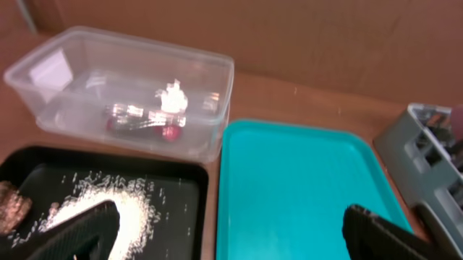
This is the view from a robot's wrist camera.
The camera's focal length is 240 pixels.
The forward offset of the black tray at pixel (34, 168) from the gripper's fingertips along the approach axis is 20.8 cm.
Seen from the wrist camera, the black tray at pixel (34, 168) is offset from the fingertips by 28.8 cm to the left.
